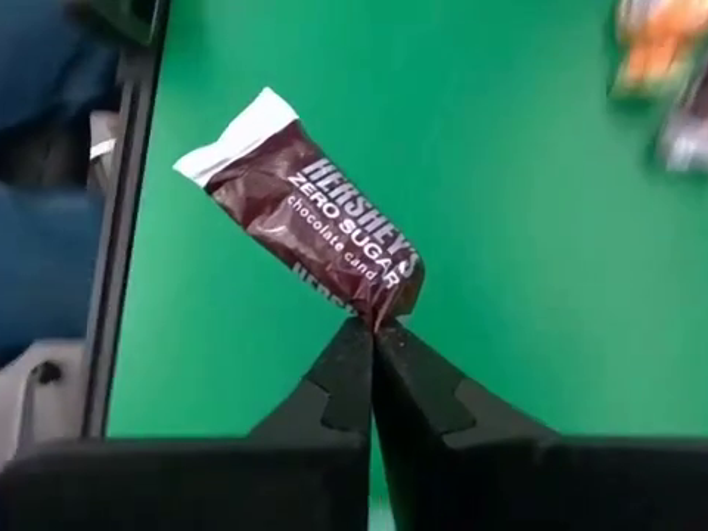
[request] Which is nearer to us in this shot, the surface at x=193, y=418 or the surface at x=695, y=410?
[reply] the surface at x=695, y=410
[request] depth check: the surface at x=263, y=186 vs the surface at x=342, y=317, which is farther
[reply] the surface at x=342, y=317
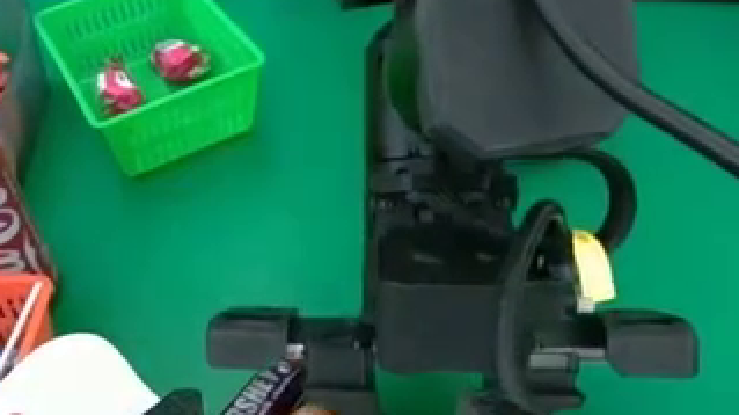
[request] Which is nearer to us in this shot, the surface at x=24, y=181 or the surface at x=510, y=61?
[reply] the surface at x=510, y=61
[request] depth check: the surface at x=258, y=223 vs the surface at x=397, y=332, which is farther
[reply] the surface at x=258, y=223
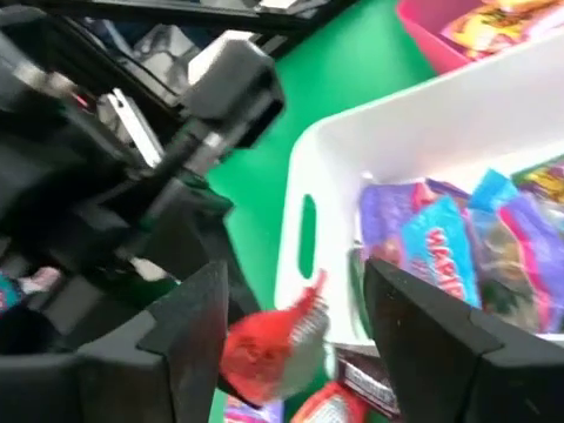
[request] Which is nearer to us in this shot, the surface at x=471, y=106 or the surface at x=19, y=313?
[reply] the surface at x=19, y=313
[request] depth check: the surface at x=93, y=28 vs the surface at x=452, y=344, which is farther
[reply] the surface at x=93, y=28
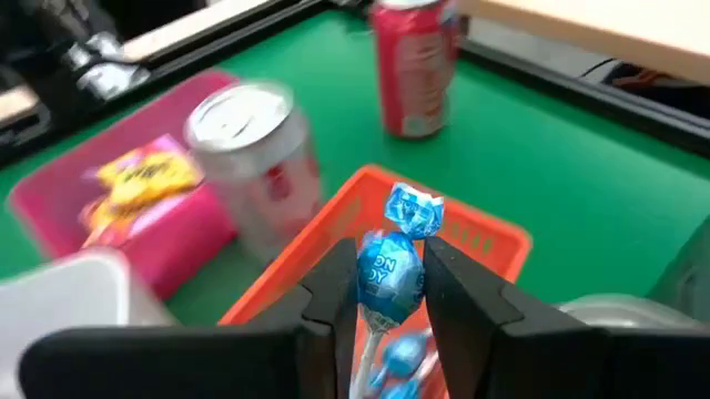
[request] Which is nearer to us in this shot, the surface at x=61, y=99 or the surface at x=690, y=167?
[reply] the surface at x=690, y=167
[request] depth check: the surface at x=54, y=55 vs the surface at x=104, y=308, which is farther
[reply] the surface at x=54, y=55
